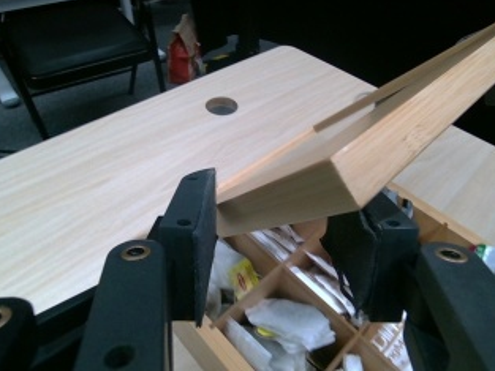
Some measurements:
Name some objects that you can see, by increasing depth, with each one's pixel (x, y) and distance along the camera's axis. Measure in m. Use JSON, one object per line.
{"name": "white plastic packet", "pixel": [242, 340], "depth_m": 0.226}
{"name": "white plastic packet", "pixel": [293, 324], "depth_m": 0.228}
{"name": "white plastic packet", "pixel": [225, 258], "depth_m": 0.271}
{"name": "red paper bag", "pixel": [184, 52], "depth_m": 1.568}

